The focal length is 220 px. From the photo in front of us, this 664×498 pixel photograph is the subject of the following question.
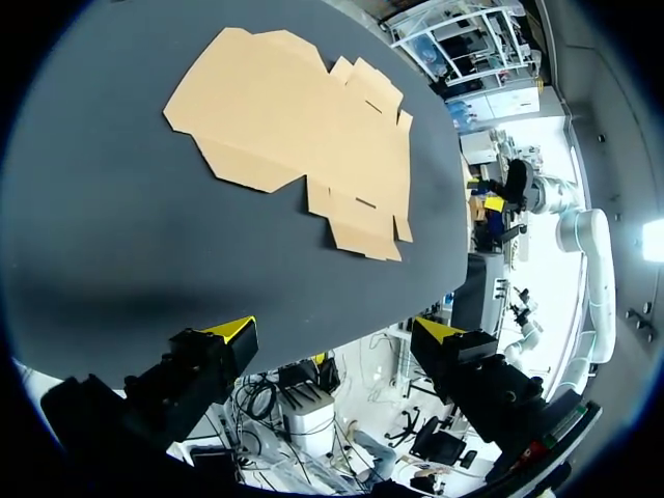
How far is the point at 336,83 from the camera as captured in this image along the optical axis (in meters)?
0.277

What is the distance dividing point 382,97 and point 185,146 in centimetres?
36.7

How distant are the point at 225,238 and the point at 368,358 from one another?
162.5 centimetres

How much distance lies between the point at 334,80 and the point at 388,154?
0.521 ft

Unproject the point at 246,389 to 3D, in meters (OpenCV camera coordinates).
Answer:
(-0.386, 0.641, 0.755)

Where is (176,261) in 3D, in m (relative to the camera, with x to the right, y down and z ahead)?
(-0.138, 0.016, 0.157)

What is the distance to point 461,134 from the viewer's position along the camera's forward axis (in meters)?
3.045

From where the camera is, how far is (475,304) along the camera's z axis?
1033mm

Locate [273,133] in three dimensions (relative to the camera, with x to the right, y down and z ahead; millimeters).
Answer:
(-68, -124, 216)

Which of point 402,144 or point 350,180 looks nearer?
point 350,180

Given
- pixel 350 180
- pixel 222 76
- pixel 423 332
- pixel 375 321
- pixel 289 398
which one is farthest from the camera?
pixel 289 398

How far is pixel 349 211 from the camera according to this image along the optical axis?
290mm

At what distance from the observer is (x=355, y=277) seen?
299 mm

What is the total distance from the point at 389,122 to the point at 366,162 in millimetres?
131

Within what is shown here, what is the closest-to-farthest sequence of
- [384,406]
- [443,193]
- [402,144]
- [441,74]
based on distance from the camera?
[402,144] < [443,193] < [384,406] < [441,74]

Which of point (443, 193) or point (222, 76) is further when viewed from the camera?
point (443, 193)

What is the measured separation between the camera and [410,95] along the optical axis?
44.5 cm

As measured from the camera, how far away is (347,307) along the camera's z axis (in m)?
0.289

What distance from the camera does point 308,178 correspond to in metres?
0.247

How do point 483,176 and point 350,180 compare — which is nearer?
point 350,180

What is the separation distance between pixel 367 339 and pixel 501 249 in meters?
3.002

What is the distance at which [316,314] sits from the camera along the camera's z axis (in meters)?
0.256

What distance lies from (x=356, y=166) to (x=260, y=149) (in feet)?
0.472
